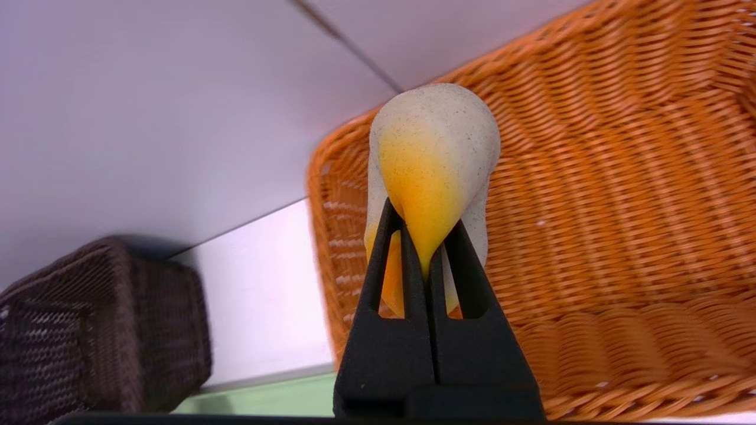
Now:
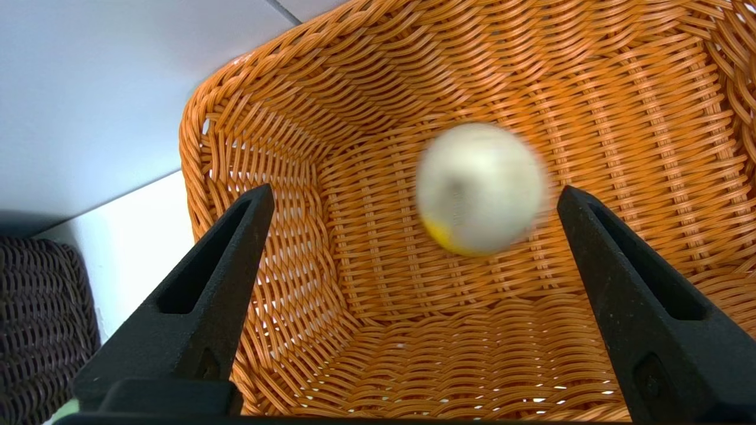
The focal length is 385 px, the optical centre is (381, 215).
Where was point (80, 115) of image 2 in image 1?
[234, 162]
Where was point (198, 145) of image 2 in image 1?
[319, 183]
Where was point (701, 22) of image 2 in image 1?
[731, 80]
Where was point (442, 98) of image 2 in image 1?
[510, 145]
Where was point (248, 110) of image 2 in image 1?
[358, 157]
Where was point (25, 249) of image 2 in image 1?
[165, 268]
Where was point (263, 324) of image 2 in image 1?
hidden
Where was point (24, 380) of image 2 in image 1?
[163, 372]
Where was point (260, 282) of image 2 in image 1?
hidden
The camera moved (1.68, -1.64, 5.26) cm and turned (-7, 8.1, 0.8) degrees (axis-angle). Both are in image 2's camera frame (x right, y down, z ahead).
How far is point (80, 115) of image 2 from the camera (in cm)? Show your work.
Same point in image 1: (234, 162)
Lens distortion: small
Corrected for the turn = (234, 162) rotated by (7, -8.1, -0.8) degrees = (162, 110)
Shift in x = 162 - 80 = 82 px
Pixels from centre = 162 - 381 = -219 px
Depth = (focal length * move right - pixels from centre * move ahead) / shift = (385 * 1.68 - (-219) * 5.26) / 82 = (646.8 - (-1151.94)) / 82 = 1798.74 / 82 = 21.9 cm
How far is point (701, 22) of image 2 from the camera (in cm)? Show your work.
Same point in image 1: (731, 80)
Lens distortion: small
Corrected for the turn = (731, 80) rotated by (7, -8.1, -0.8) degrees = (654, 39)
Shift in x = 654 - 701 = -47 px
Pixels from centre = 654 - 381 = 273 px
Depth = (focal length * move right - pixels from centre * move ahead) / shift = (385 * 1.68 - 273 * 5.26) / (-47) = (646.8 - 1435.98) / (-47) = -789.18 / (-47) = 16.8 cm
